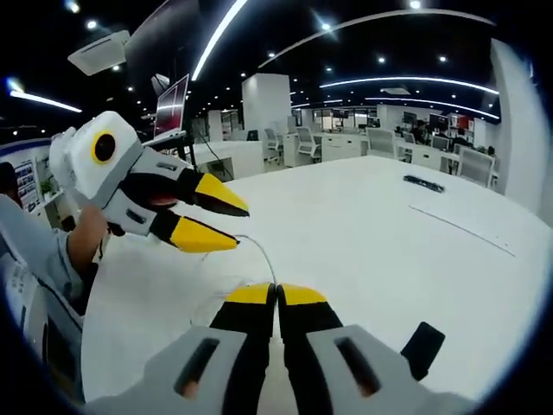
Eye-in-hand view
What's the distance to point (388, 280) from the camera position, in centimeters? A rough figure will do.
16 cm from the camera.

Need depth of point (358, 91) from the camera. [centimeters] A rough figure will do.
470 cm.

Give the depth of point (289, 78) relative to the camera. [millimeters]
The depth is 4236 mm.

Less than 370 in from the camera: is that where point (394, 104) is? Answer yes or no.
yes

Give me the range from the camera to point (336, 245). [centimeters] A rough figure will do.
It's roughly 23 cm from the lens.

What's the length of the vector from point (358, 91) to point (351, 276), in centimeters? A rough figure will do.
Close to 650 cm.

